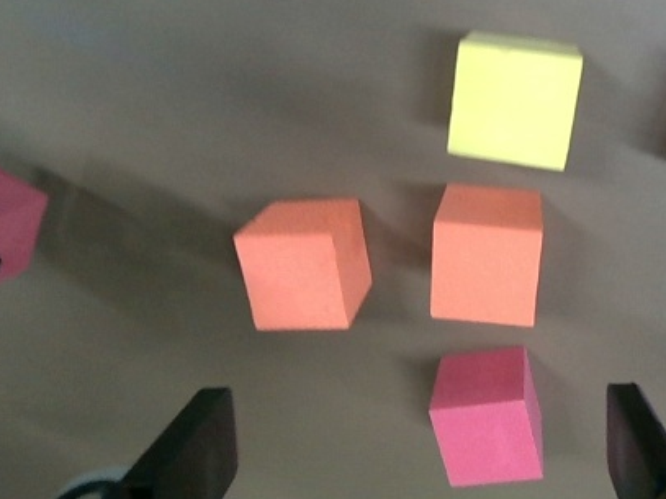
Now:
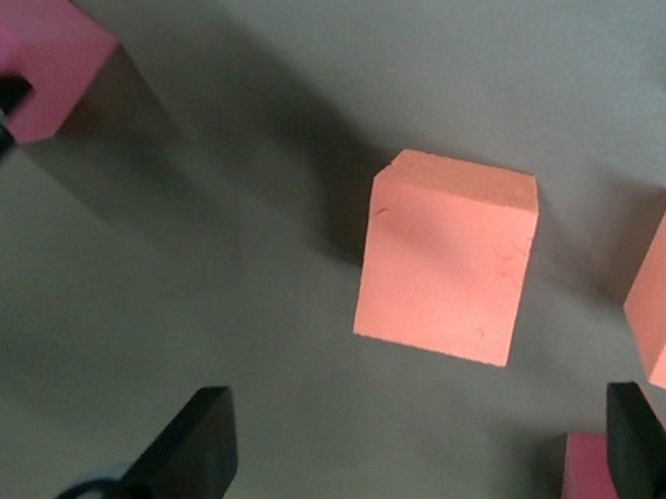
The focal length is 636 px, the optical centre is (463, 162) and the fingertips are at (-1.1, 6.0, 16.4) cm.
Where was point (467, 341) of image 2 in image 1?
[320, 317]
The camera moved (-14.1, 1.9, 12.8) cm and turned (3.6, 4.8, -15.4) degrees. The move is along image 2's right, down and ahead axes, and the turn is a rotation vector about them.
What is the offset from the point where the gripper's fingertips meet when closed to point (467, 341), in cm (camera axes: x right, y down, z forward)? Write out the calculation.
Same point in image 1: (320, 317)
Lens distortion: small
With the camera's turn undone = (320, 317) rotated by (-3.6, -4.8, 15.4) degrees = (217, 311)
Disparity in x = 217 - 467 = -250 px
Pixels from centre = 217 - 463 = -246 px
Depth = (focal length * move right - pixels from centre * move ahead) / disparity = (636 * (-14.1) - (-246) * 12.8) / (-250) = (-8967.6 - (-3148.8)) / (-250) = -5818.8 / (-250) = 23.3 cm
Right of the camera = (x - centre x) * depth / focal length = (467 - 463) * 23.3 / 636 = 0.1 cm
Down from the camera = (y - centre y) * depth / focal length = (341 - 162) * 23.3 / 636 = 6.6 cm
Offset = (right, down, depth) - fingertips = (0.1, 6.6, 23.3) - (-1.1, 6.0, 16.4) = (1.2, 0.6, 6.9) cm
Between the fingers? no
